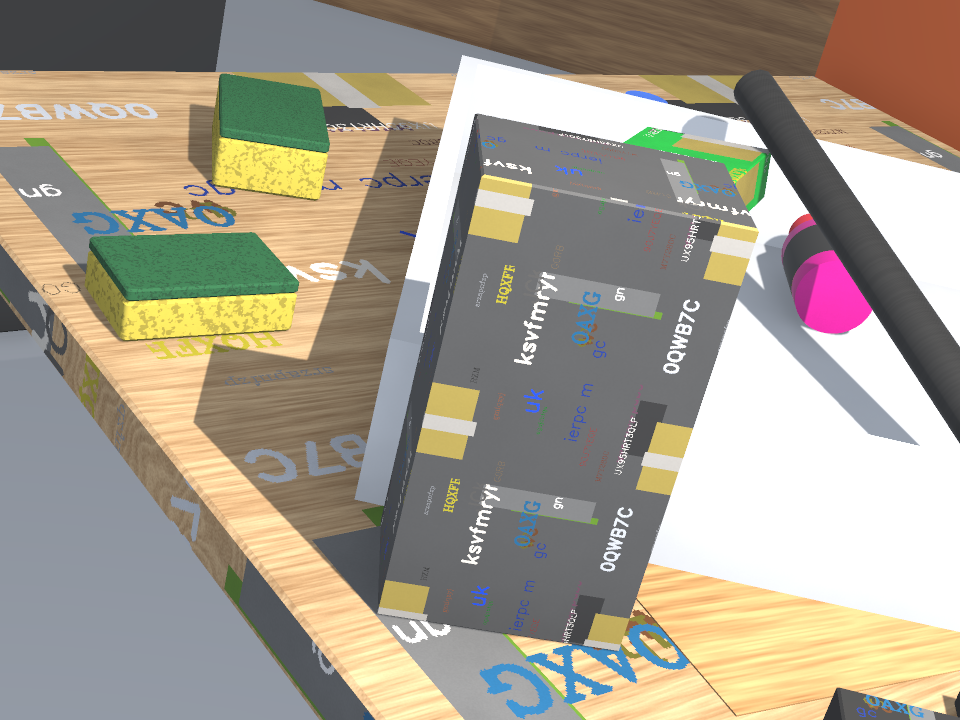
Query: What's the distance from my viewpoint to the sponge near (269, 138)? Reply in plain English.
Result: 84.7 cm, roughly.
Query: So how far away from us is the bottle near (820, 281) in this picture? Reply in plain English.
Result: That's 84.6 cm.
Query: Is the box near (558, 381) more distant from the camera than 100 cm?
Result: no
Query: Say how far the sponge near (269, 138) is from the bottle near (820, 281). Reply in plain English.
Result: That's roughly 32.0 cm.
